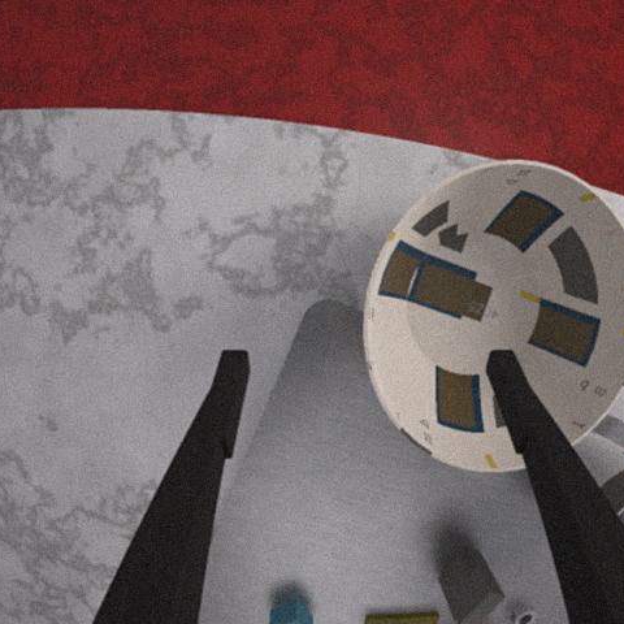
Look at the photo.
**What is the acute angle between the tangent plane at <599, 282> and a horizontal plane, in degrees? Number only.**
65

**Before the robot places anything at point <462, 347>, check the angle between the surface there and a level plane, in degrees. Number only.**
0

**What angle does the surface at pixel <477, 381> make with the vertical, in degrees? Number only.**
39

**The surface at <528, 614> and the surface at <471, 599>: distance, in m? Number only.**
0.106

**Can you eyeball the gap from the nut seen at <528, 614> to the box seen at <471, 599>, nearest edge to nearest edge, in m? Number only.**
0.076

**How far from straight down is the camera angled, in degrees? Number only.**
9

